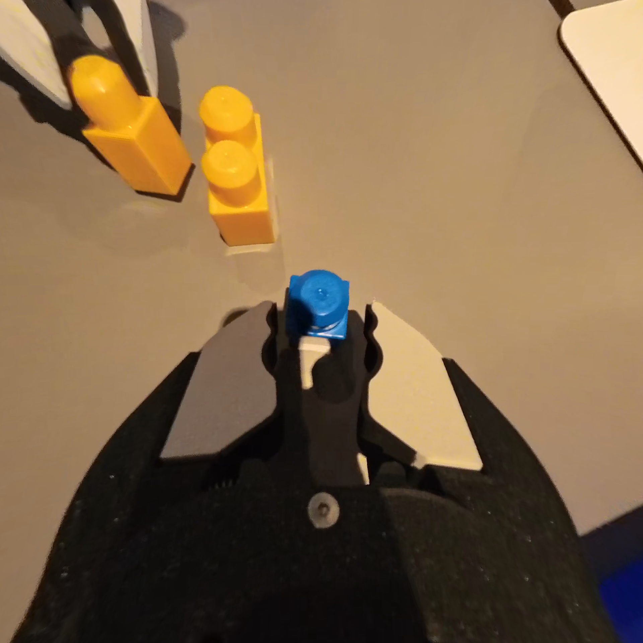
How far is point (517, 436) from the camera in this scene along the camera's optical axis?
66 millimetres

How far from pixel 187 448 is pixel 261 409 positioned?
0.061ft

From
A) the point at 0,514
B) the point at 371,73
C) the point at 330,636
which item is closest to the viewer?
the point at 330,636

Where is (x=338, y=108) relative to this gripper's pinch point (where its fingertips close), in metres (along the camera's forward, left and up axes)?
(0.065, -0.013, 0.154)

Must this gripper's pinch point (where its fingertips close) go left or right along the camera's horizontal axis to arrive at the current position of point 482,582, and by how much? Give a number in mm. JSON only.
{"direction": "right", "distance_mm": 25}

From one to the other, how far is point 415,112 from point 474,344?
0.608 ft

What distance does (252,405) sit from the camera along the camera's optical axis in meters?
0.072

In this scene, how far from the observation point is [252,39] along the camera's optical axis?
0.214 meters

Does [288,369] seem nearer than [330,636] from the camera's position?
No

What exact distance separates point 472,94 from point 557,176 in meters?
0.095

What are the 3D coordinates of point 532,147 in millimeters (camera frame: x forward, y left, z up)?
(214, -167, 138)

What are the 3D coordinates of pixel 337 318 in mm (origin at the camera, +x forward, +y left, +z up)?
(123, -7, 1)

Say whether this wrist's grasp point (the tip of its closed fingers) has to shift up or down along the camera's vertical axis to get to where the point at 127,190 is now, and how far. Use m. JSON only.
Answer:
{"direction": "up", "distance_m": 0.078}

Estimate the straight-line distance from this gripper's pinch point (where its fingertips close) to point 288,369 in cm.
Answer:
5.2

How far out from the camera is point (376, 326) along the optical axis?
10.5 cm

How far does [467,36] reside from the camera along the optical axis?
23.1cm

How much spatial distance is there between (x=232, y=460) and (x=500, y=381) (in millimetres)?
178

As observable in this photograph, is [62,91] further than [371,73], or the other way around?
[371,73]

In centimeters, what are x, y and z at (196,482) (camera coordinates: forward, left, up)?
(5.6, 2.6, -3.4)

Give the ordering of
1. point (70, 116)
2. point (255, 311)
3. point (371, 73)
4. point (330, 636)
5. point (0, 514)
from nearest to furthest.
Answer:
point (330, 636), point (255, 311), point (0, 514), point (70, 116), point (371, 73)

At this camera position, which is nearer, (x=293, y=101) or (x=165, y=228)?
(x=165, y=228)

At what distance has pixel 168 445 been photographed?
0.205ft

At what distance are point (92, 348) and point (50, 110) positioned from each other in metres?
0.175

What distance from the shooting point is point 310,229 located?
7.39 inches

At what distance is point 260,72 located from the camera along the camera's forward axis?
20.9cm

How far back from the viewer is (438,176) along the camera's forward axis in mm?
203

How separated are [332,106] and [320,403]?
0.723 feet
